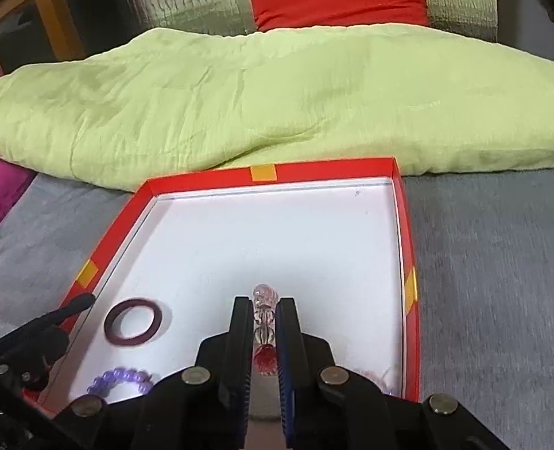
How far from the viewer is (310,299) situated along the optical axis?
24.6 cm

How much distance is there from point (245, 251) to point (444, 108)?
0.763ft

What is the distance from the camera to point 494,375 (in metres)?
0.176

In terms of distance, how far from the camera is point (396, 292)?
9.25 inches

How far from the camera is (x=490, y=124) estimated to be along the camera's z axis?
28.4 cm

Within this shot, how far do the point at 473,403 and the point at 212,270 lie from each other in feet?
0.722

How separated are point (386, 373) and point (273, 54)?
437 mm

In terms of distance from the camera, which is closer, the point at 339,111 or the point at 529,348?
the point at 529,348

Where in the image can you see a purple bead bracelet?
(121, 375)

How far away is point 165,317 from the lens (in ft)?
0.844

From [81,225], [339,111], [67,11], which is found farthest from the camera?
[67,11]

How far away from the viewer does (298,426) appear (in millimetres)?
70

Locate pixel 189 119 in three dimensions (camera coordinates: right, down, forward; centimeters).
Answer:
(-9.7, -11.7, 37.2)

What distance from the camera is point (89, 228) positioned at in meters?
0.379

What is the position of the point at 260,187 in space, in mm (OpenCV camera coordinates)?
(-16, -37, 351)

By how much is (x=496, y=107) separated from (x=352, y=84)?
0.519 ft

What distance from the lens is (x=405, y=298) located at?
0.731 feet
